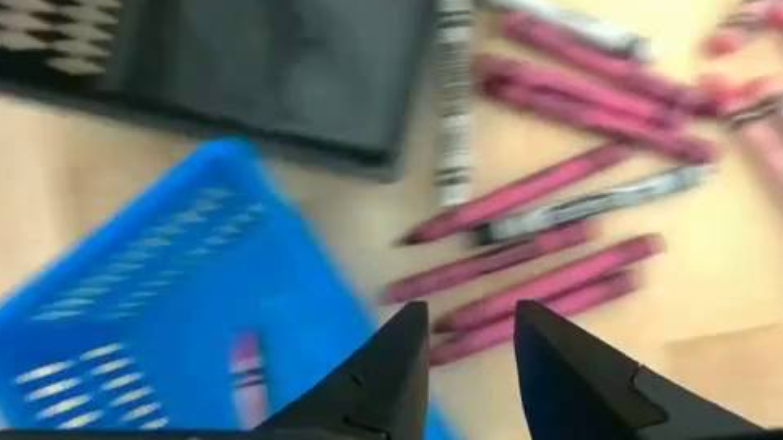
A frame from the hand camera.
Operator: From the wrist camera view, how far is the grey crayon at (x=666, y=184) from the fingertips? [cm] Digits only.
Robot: 12.0
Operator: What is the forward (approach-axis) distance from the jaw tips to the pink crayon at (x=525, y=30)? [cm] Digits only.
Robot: 11.9
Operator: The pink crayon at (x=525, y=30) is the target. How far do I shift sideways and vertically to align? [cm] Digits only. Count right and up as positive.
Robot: (2.6, 5.7)
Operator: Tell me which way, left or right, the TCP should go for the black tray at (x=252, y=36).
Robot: left
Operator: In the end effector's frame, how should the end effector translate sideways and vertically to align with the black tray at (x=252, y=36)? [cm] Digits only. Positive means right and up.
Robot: (-8.3, 5.5)
